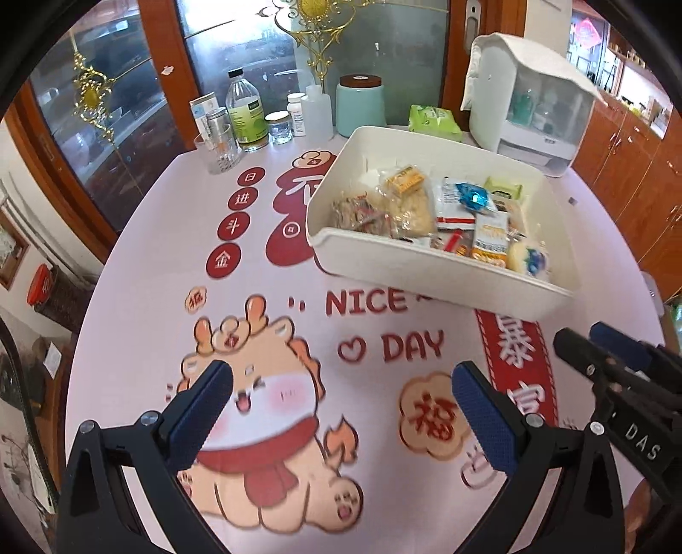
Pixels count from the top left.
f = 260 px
If you stretched a string from point (200, 369) straight to point (433, 122), how long would it be, in cm? Return JSON. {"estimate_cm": 56}
If you stretched a string from point (245, 96) straight to point (293, 426), how long would it be, in cm? Return JSON. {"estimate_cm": 59}
If you stretched a string from point (183, 226) straight to point (143, 191), how long would it be, in cm? Return JSON. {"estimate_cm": 131}
For this photo, is point (293, 426) or point (143, 191) closer to the camera? Return JSON. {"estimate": "point (293, 426)"}
Point (183, 226) vs point (200, 369): is the first one farther from the camera? Return JSON. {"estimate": true}
